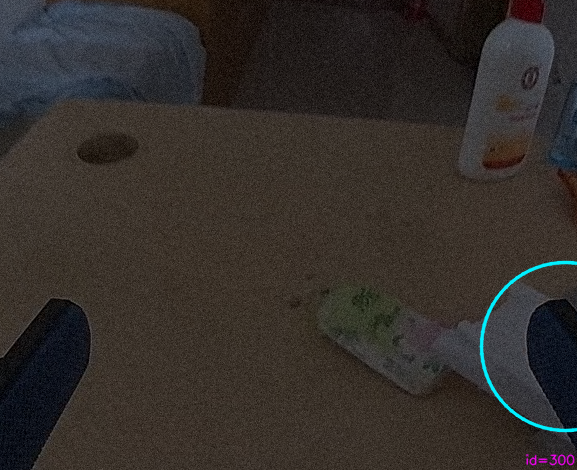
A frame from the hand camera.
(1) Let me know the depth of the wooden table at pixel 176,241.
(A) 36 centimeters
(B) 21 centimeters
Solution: A
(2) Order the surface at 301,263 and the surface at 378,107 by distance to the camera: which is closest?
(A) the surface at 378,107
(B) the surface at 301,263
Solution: B
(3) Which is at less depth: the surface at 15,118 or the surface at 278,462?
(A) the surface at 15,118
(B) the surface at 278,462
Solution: B
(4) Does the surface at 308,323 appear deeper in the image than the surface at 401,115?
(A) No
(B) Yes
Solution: A
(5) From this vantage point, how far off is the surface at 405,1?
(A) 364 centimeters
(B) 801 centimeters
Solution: A
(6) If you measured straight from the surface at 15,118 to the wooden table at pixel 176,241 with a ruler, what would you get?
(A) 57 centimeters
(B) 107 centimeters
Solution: B
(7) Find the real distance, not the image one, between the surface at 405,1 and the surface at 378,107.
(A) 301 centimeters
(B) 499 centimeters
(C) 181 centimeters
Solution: C
